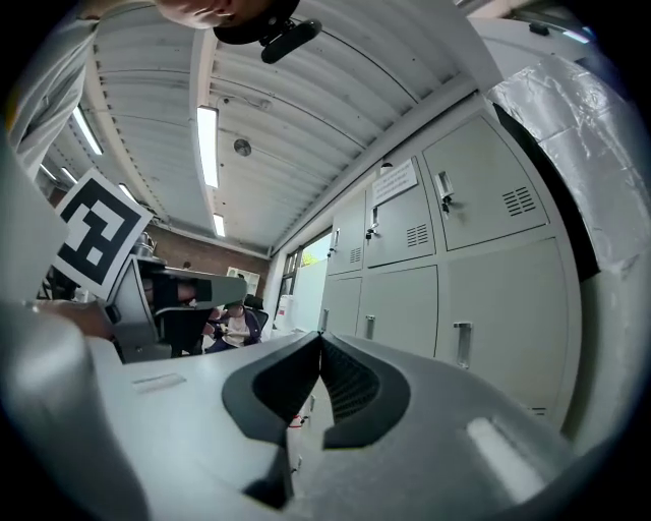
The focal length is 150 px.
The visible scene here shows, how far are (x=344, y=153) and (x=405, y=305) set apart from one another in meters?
1.785

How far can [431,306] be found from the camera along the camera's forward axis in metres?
0.328

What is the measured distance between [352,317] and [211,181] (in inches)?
91.18

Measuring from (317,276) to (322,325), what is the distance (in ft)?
6.127

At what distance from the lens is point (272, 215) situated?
119.77 inches

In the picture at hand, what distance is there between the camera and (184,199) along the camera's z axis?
8.203 feet

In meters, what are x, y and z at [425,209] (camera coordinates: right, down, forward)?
(0.321, -0.149, 0.413)

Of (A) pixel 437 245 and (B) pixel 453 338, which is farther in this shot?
(A) pixel 437 245

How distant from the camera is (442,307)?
0.993 ft

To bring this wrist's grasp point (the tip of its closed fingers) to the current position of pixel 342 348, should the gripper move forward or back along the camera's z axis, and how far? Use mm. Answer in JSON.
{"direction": "back", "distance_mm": 26}

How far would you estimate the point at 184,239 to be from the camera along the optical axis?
3.524 m

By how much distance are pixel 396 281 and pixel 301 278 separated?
9.277ft

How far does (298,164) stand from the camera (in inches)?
70.93

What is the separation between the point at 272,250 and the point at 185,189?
269.3 cm

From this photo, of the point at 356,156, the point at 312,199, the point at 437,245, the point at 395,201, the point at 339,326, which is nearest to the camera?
the point at 437,245

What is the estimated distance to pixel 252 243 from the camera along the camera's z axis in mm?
4330

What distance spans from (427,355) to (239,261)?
4.754m

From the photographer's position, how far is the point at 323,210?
2296 millimetres

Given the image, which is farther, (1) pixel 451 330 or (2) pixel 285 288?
(2) pixel 285 288

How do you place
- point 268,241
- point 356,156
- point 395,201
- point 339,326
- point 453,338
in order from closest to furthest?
point 453,338 → point 395,201 → point 339,326 → point 356,156 → point 268,241

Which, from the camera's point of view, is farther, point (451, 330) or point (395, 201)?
point (395, 201)

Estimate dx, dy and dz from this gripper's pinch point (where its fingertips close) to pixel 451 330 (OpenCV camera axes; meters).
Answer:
(0.299, 0.114, 0.161)

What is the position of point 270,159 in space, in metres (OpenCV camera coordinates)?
(-0.680, -1.268, 1.736)

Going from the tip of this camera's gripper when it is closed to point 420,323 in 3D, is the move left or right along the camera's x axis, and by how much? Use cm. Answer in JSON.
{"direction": "right", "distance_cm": 26.1}

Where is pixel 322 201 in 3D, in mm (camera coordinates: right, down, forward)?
(7, -810, 2185)

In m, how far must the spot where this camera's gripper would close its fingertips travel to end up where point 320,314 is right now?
0.704

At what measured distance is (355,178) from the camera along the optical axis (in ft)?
5.503
